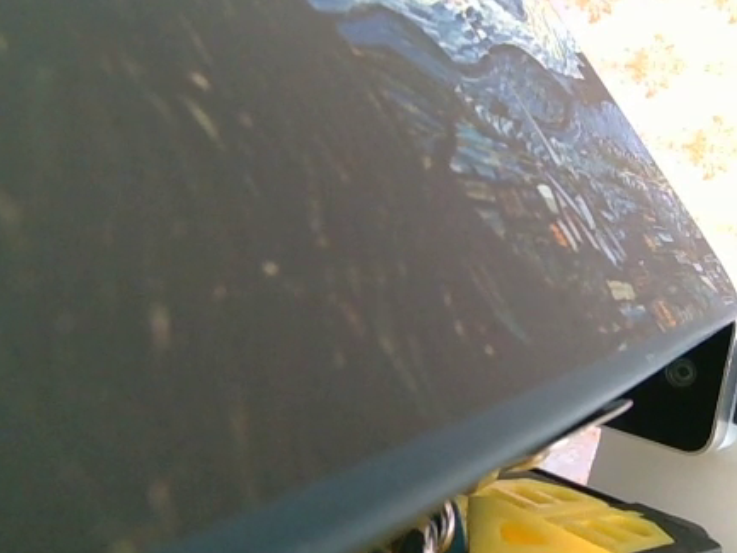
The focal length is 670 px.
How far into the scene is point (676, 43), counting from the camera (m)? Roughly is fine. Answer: 0.61 m
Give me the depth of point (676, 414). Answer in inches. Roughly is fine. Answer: 7 in
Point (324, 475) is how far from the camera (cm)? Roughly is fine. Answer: 4 cm
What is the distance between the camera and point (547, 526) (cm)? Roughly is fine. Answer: 8 cm
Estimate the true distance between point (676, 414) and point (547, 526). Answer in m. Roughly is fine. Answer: 0.11 m
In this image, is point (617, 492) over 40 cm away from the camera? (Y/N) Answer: N
